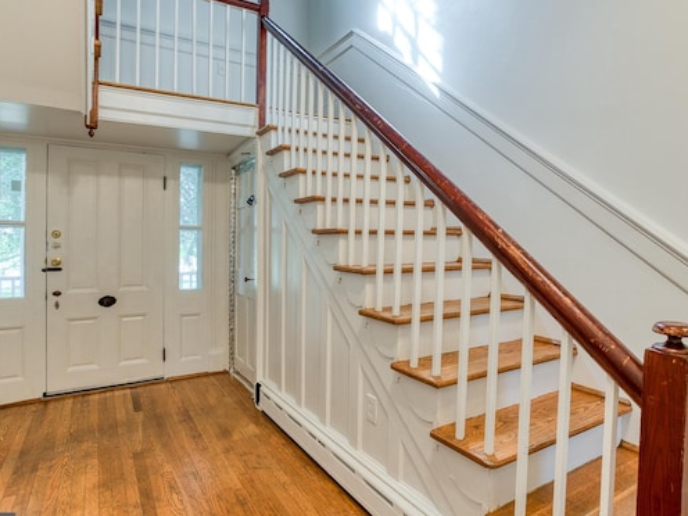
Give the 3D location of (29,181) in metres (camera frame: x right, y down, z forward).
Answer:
(-2.32, -0.57, 3.29)

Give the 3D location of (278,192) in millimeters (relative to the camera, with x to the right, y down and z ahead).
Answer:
(-431, -439, 2860)

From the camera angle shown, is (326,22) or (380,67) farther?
(326,22)

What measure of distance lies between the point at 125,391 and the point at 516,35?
3.74m

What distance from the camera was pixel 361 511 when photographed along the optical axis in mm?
1993

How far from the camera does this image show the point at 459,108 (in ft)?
8.31

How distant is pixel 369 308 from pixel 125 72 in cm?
314

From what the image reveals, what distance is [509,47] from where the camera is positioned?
89.5 inches

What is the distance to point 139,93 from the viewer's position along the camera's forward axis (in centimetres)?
279

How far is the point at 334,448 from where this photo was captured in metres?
2.21

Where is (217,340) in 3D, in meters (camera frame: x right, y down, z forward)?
(-1.15, 0.75, 3.99)

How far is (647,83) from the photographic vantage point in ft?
5.63

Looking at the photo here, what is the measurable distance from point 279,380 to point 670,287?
228 cm

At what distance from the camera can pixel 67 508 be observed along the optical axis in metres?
2.05

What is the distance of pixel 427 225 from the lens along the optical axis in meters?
2.67

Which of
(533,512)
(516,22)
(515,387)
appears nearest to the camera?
(533,512)

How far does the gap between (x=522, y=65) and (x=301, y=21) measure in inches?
118

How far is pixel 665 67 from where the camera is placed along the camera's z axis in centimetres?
166

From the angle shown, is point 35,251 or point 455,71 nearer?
point 455,71

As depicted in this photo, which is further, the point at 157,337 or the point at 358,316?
the point at 157,337

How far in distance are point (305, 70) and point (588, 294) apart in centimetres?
194

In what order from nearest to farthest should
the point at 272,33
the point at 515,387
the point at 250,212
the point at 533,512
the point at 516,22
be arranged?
the point at 533,512, the point at 515,387, the point at 516,22, the point at 272,33, the point at 250,212

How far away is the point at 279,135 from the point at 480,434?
2159mm
